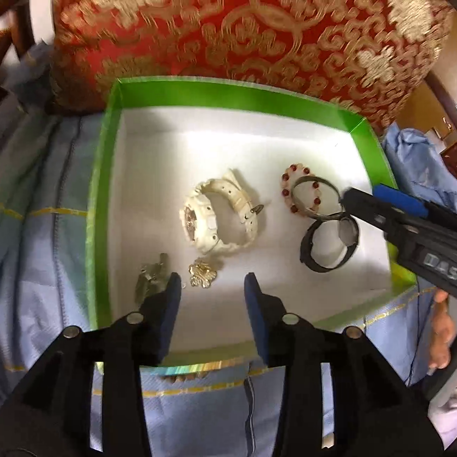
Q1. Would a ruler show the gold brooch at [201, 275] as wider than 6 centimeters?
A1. no

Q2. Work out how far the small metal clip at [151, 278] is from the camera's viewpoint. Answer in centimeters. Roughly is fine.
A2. 16 centimeters

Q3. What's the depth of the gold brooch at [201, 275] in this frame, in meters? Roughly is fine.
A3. 0.17 meters

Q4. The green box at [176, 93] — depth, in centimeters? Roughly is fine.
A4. 16 centimeters

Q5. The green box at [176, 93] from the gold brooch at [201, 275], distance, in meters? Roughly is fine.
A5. 0.15 meters

